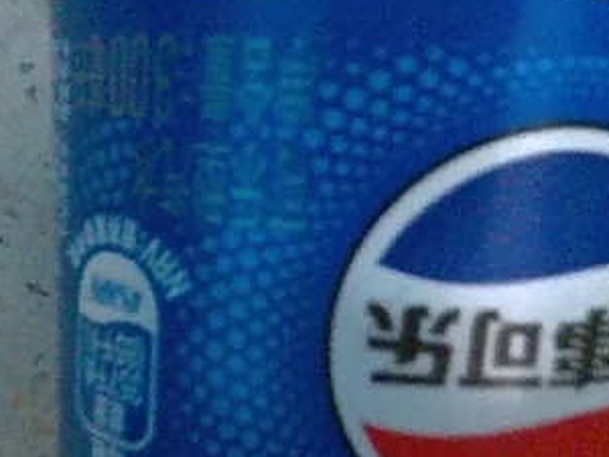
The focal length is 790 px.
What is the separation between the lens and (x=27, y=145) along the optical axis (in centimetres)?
9.6

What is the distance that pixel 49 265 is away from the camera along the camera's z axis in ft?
0.318

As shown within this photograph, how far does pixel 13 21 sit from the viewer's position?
95mm

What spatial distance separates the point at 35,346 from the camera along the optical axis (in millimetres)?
97

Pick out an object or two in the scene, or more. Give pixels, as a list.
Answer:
- blue-labelled bottle [390,307]

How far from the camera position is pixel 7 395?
9.6cm

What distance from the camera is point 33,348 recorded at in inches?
3.80
